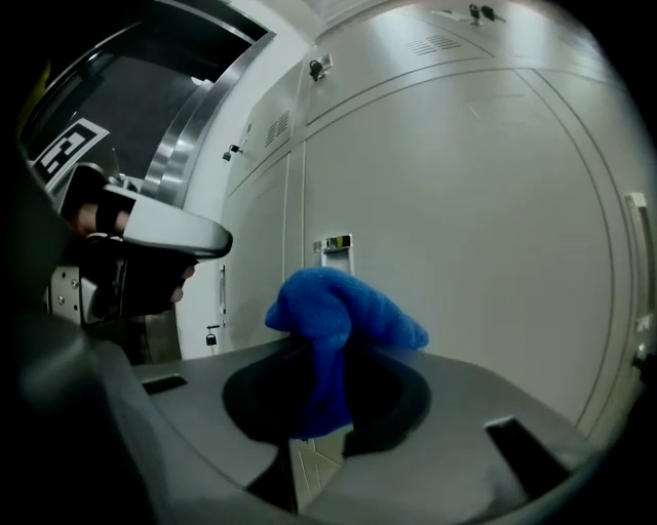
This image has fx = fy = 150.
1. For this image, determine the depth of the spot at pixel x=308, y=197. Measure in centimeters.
15.3 cm
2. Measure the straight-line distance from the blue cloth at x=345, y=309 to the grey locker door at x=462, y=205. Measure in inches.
3.8 in
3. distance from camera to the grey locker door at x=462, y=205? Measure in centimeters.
7.5 cm
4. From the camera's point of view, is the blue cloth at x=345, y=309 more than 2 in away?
Yep
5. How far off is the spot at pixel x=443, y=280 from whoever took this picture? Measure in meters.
0.080 m
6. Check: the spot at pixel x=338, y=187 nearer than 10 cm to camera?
Nope
